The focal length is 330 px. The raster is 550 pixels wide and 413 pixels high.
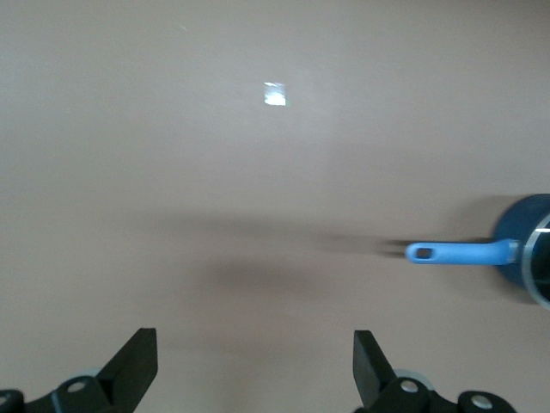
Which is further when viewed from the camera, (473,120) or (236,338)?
(236,338)

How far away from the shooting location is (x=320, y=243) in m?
0.536

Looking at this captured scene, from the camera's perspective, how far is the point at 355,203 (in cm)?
52.6

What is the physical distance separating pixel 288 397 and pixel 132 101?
554 millimetres

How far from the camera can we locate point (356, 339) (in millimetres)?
156

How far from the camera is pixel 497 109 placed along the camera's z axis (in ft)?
1.659

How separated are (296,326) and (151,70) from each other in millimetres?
461

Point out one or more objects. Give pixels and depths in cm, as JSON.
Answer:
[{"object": "pot handle", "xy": [455, 251], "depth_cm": 44.1}]

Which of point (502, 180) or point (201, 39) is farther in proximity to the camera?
point (502, 180)

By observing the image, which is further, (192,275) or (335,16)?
(192,275)

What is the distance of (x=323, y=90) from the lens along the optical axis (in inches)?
19.51

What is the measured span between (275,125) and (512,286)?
0.478 m

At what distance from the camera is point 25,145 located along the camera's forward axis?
1.642 ft

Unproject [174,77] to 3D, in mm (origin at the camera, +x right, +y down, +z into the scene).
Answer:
(-151, -196, 488)

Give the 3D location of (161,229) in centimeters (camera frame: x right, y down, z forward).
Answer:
(-18.3, 3.0, 52.7)

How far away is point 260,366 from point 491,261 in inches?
15.66

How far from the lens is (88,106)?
49.3 cm

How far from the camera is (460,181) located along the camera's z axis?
20.62 inches
